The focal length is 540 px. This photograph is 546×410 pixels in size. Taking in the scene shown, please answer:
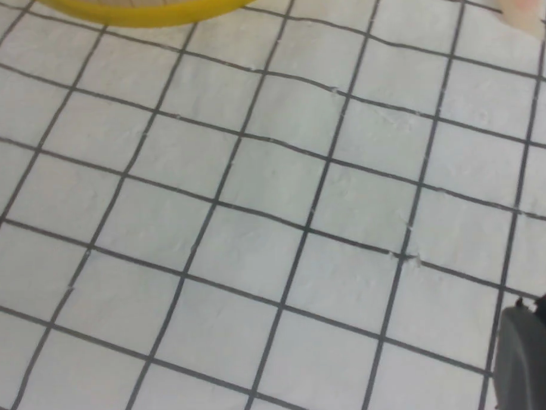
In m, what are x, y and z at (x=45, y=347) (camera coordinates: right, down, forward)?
(-0.104, 0.065, 0.257)

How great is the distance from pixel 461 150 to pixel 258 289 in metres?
0.128

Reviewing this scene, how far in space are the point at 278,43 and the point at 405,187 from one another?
4.43 inches

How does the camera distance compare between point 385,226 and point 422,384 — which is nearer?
point 422,384

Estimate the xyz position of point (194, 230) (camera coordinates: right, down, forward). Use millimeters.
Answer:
(-39, 13, 273)

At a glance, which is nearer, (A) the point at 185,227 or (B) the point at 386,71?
(A) the point at 185,227

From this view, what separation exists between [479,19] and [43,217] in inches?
10.30

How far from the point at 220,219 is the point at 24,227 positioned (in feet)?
0.317

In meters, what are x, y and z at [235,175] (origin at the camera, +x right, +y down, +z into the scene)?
(-0.019, -0.015, 0.283)

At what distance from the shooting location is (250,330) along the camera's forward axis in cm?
25.1

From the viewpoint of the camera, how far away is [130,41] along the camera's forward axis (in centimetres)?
32.3

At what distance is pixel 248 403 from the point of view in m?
0.239

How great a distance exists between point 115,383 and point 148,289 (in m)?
0.044

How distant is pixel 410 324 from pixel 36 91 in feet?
0.773

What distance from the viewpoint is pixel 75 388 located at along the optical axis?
24.9 centimetres

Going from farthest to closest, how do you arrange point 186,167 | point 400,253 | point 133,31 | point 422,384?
point 133,31
point 186,167
point 400,253
point 422,384

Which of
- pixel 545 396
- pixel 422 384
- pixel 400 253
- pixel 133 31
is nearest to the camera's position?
pixel 545 396

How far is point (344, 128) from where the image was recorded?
0.946 feet

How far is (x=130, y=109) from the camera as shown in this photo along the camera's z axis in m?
0.304

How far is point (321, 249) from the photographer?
263 mm

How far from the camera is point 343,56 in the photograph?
306 mm

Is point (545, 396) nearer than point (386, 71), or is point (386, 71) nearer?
point (545, 396)

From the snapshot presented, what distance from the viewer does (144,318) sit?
25.8 centimetres
